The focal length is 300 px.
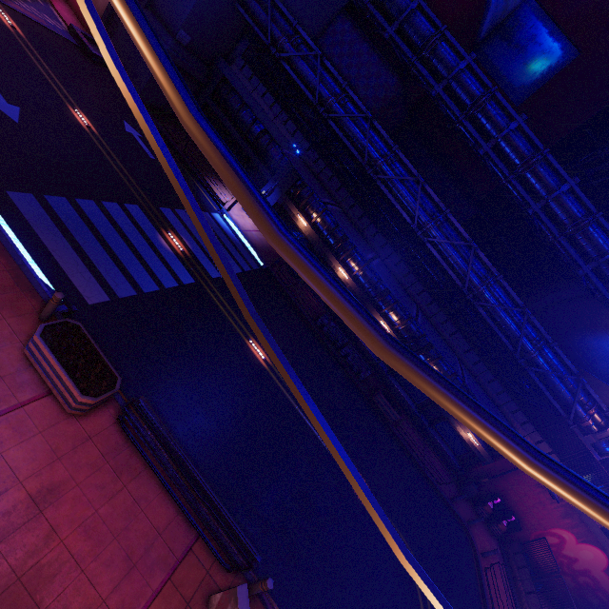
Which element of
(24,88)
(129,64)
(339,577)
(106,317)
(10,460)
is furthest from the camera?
(129,64)

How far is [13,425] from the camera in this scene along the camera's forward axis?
21.0 feet

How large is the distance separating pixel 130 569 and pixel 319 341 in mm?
14707

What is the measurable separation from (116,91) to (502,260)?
42.1 meters

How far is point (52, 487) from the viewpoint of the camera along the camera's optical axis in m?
6.28

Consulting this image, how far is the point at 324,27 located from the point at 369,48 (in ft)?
12.7

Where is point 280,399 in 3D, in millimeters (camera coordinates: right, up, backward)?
(-1084, -4232, -13609)

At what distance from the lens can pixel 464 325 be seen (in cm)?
2181

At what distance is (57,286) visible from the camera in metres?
9.08

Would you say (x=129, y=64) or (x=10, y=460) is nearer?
(x=10, y=460)

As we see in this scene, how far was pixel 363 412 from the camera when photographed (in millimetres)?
18766

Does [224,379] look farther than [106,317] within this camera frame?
Yes

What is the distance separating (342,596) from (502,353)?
16634mm

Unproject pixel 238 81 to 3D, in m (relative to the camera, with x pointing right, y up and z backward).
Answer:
(-4.82, 16.25, -22.17)

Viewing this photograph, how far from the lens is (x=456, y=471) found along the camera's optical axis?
23062 mm

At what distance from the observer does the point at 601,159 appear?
27.2 metres

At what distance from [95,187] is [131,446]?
10844 millimetres

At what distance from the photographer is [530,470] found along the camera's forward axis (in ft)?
2.62

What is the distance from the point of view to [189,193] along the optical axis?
3.52ft

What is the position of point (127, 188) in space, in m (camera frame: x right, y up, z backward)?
(-8.39, 5.46, -14.39)

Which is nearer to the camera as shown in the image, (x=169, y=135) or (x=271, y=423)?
(x=271, y=423)

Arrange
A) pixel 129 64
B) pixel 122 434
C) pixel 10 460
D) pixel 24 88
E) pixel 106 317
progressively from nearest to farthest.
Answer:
pixel 10 460
pixel 122 434
pixel 106 317
pixel 24 88
pixel 129 64

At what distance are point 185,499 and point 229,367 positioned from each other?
5269mm
